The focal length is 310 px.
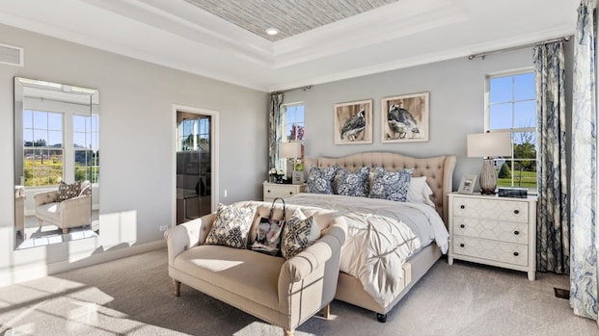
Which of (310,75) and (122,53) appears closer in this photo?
(122,53)

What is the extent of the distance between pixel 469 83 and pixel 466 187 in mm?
1337

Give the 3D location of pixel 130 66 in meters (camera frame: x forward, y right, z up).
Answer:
(4.02, -2.16, 1.30)

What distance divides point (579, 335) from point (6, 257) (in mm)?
5032

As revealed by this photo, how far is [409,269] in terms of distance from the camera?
2.71 metres

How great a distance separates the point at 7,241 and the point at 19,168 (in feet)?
2.40

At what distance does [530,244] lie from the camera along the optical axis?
3193 millimetres

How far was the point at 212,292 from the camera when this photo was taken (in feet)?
8.13

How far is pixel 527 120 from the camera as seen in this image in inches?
147

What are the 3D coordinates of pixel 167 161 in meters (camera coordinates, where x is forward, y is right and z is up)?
(4.45, -1.87, 0.10)

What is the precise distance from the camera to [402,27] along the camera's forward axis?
3.50 meters

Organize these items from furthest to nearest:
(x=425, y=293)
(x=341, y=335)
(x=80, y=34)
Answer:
1. (x=80, y=34)
2. (x=425, y=293)
3. (x=341, y=335)

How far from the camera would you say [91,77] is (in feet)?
12.1

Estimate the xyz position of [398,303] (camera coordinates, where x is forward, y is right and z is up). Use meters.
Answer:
(2.72, 0.86, -1.18)

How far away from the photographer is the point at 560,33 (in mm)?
3321

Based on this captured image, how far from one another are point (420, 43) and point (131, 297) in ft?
13.5

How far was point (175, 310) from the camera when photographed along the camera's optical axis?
8.53 feet

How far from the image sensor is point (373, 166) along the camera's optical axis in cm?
464

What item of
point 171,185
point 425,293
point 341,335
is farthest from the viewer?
point 171,185

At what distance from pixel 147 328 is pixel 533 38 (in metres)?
4.73

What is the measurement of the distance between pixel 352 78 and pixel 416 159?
1666mm

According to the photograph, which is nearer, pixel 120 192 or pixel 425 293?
pixel 425 293

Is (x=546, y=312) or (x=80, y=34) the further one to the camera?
(x=80, y=34)
